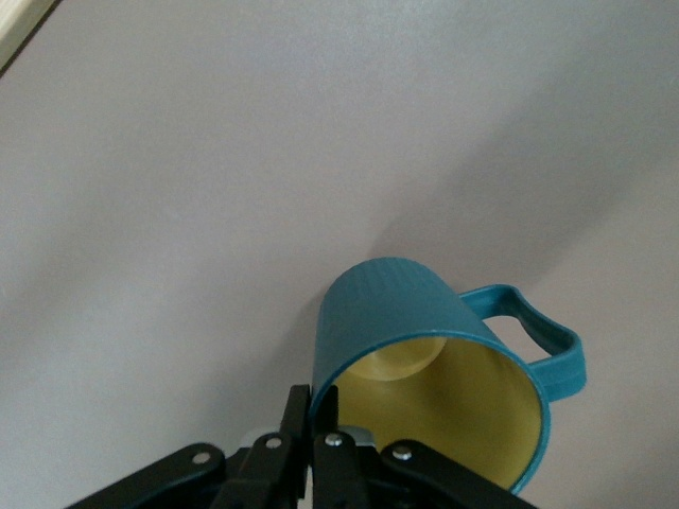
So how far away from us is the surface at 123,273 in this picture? about 0.269 metres
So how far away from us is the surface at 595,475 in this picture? about 0.321 metres
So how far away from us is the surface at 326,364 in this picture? about 0.142 metres
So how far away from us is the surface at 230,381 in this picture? about 0.293 metres
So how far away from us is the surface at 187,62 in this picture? about 0.238 metres
